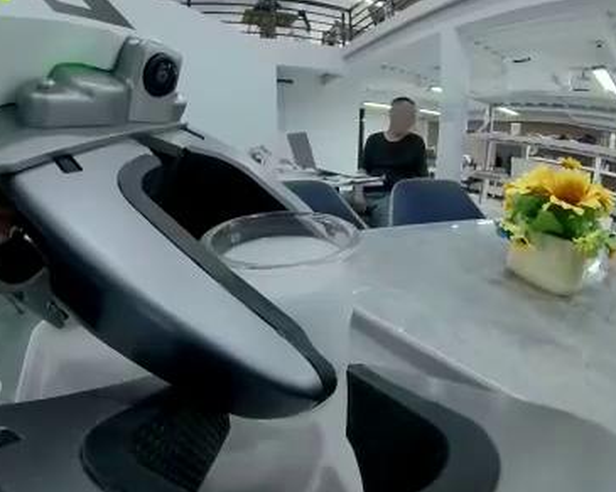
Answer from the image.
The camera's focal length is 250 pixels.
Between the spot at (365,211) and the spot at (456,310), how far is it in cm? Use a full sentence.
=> The 3D distance between the spot at (456,310) and the spot at (365,211) comes to 154.1 cm.
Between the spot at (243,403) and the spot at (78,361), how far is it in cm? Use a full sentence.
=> The 3D distance between the spot at (78,361) and the spot at (243,403) comes to 20.5 cm.
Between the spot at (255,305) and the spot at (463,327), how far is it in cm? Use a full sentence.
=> The 3D distance between the spot at (463,327) and the spot at (255,305) comes to 25.7 cm.
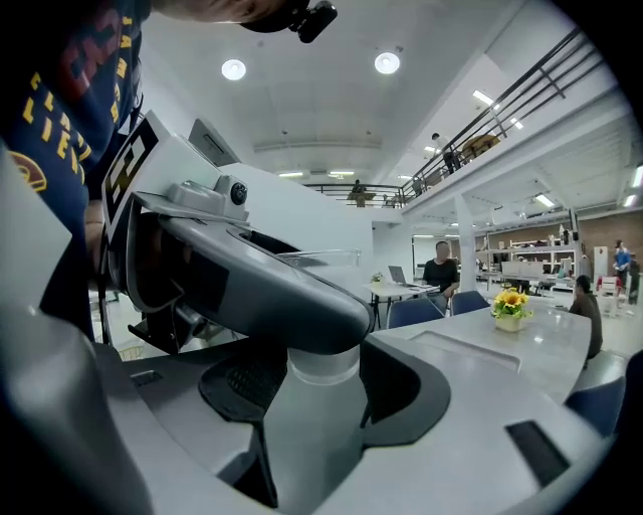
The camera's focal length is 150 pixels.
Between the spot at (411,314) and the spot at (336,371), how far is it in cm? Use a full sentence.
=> The 3D distance between the spot at (336,371) and the spot at (411,314) comes to 88.8 cm.
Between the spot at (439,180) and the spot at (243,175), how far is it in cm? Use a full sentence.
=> The 3D distance between the spot at (243,175) and the spot at (439,180) comes to 462.7 cm.
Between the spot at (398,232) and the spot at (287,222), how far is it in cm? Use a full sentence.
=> The 3D distance between the spot at (287,222) and the spot at (398,232) comes to 442.4 cm.
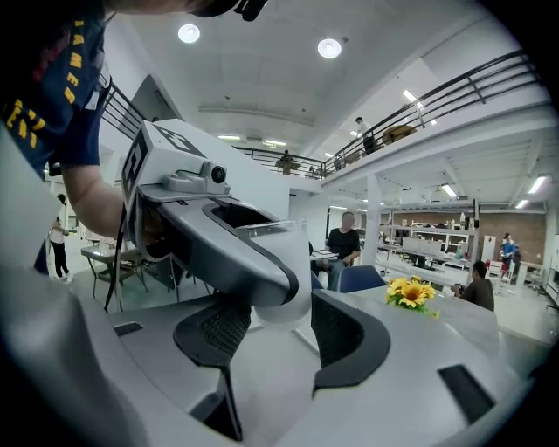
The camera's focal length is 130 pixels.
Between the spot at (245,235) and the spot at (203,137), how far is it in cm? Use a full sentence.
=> The 3D distance between the spot at (203,137) and the spot at (245,235) comes to 320.5 cm.
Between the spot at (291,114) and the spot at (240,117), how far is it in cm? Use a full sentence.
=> The 3D distance between the spot at (240,117) and the spot at (291,114) comes to 217.7 cm.
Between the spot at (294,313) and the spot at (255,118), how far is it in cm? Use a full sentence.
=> The 3D distance between the spot at (255,118) and the spot at (294,313) comes to 666.0 cm.
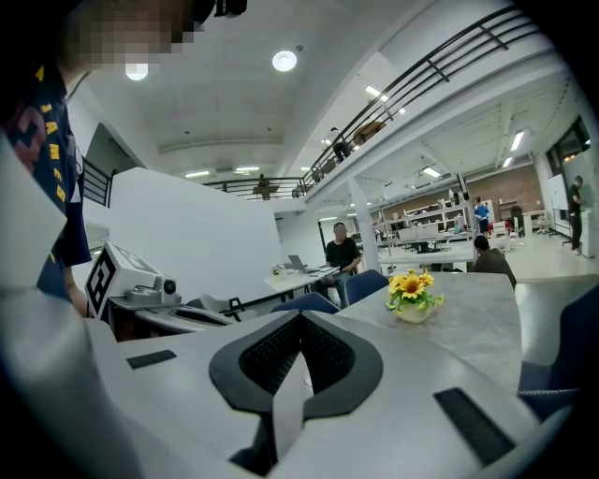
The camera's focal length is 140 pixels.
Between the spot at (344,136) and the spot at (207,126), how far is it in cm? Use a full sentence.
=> The 3D distance between the spot at (207,126) and the spot at (344,136) comes to 447.7 cm.
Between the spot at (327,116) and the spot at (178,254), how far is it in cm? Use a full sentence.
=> The 3D distance between the spot at (178,254) and the spot at (327,116) comes to 533.9 cm.
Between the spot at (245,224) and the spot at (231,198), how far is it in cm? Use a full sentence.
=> The 3D distance between the spot at (231,198) and the spot at (245,224) comes to 63.2 cm.
